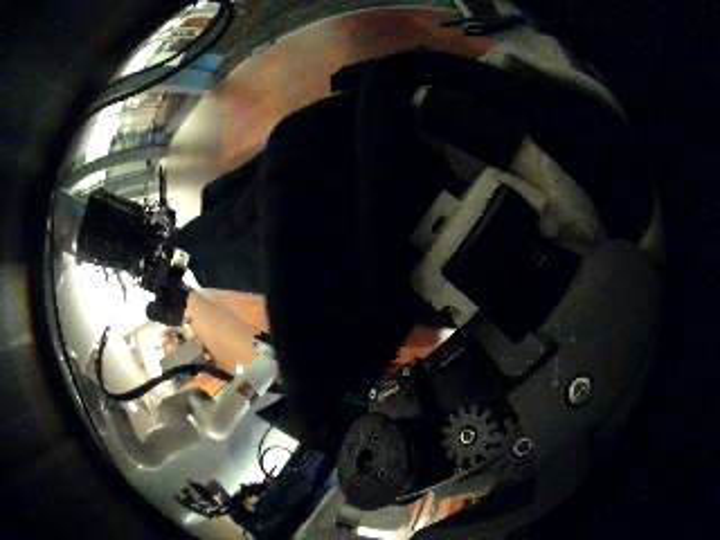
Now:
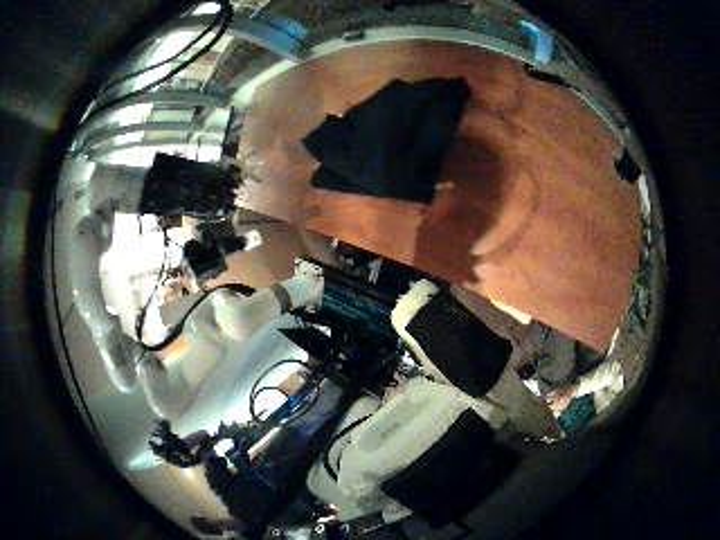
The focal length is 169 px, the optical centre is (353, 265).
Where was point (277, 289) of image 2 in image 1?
[239, 384]
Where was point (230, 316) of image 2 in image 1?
[207, 419]
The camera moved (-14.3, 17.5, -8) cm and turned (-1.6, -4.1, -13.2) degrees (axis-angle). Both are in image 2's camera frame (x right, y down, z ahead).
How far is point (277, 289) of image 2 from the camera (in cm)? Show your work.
Match in image 1: (239, 384)
Lens distortion: too large to triangulate
Estimated depth: about 47.1 cm
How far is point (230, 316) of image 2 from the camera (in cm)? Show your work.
Match in image 1: (207, 419)
Lens distortion: too large to triangulate
Estimated depth: about 34.6 cm
